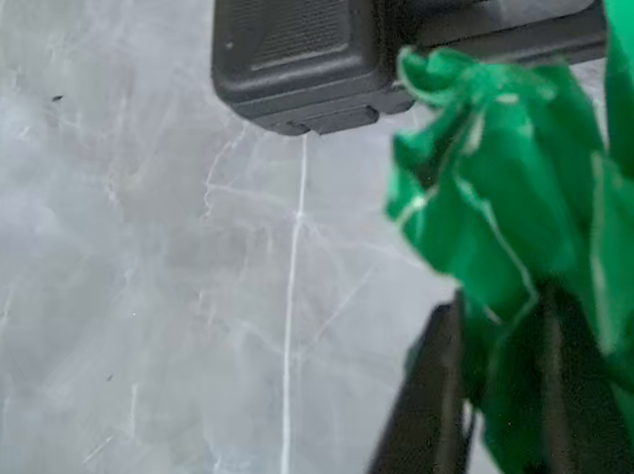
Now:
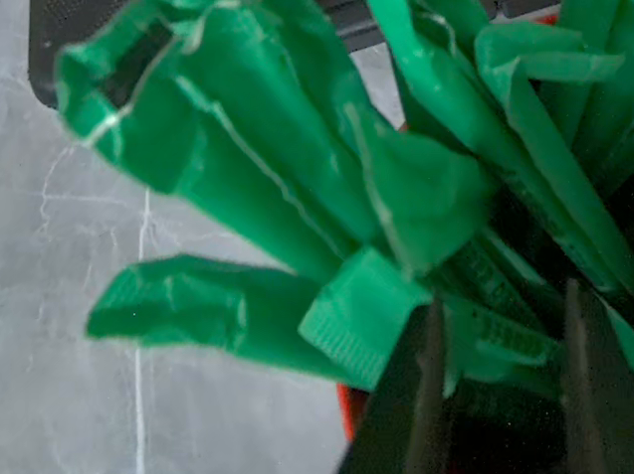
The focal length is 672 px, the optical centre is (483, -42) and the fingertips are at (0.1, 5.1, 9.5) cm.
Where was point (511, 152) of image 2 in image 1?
out of view
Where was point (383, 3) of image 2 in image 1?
out of view
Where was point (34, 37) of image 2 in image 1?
[217, 36]
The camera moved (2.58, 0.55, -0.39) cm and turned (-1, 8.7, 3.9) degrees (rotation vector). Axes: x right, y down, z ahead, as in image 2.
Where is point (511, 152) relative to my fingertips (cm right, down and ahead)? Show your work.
Same point in image 1: out of view, so can't triangulate
Depth by eye ≈ 11.6 cm
Right of the camera ≈ 0.5 cm
Down from the camera ≈ 3.1 cm
From the fingertips = (right, down, depth) - fingertips = (0.5, 3.1, 11.6) - (0.1, 5.1, 9.5) = (0.4, -2.0, 2.1) cm
Between the fingers? no
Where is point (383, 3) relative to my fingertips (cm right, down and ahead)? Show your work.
Same point in image 1: out of view, so can't triangulate
Depth by eye ≈ 10.4 cm
Right of the camera = (x - centre x) * depth / focal length = (383 - 483) * 10.4 / 672 = -1.5 cm
Down from the camera = (y - centre y) * depth / focal length = (3 - (-42)) * 10.4 / 672 = 0.7 cm
From the fingertips = (right, down, depth) - fingertips = (-1.5, 0.7, 10.4) - (0.1, 5.1, 9.5) = (-1.6, -4.4, 0.9) cm
Between the fingers? no
